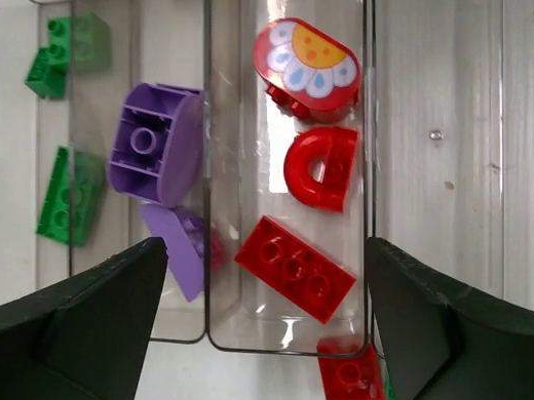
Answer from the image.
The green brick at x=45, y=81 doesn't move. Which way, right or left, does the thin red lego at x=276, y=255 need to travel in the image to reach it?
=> left
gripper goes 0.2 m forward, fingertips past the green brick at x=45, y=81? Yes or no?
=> Yes
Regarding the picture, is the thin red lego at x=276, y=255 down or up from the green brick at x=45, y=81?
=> down
